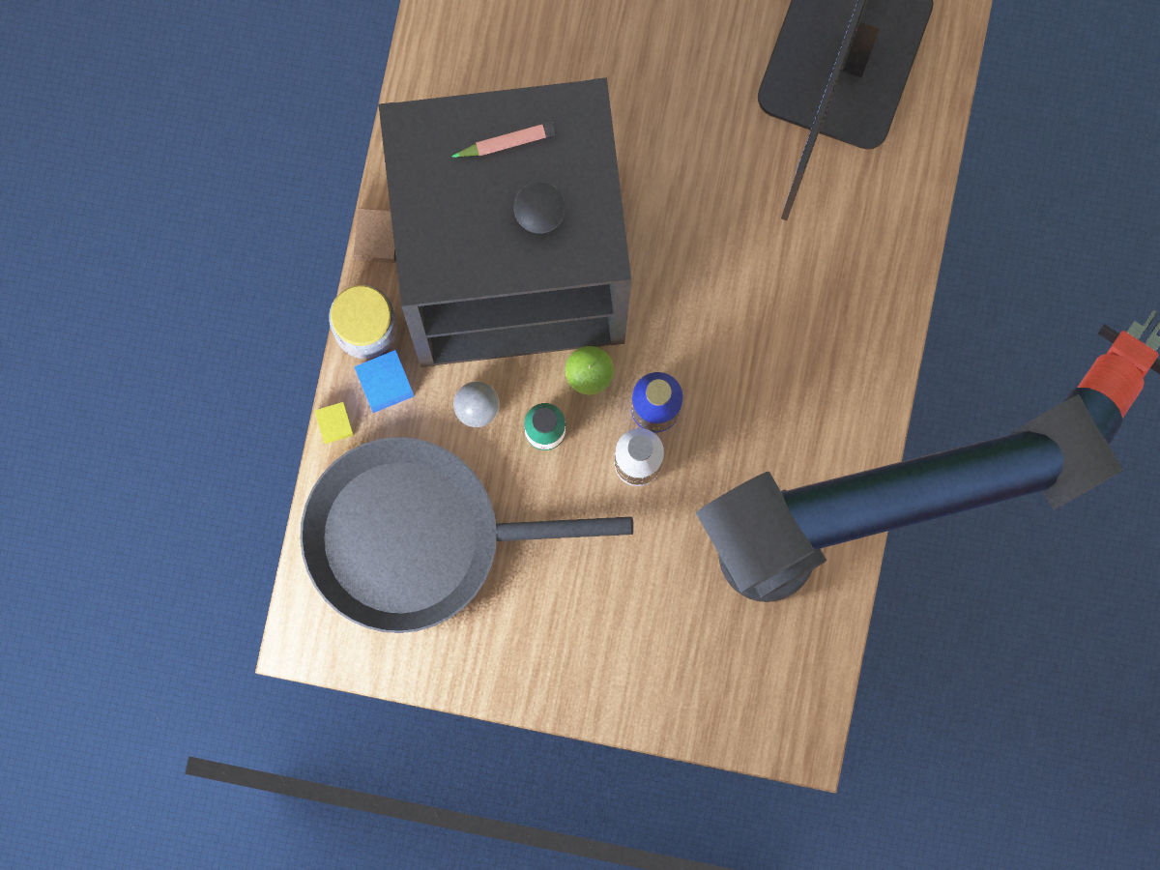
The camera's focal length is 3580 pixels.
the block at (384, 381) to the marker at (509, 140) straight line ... 0.54 m
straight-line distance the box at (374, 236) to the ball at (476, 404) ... 0.25 m
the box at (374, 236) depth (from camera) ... 4.42 m
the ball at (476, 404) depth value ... 4.37 m
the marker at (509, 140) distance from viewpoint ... 3.93 m
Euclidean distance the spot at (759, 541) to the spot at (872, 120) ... 0.89 m
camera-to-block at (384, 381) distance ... 4.37 m
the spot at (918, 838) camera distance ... 5.09 m
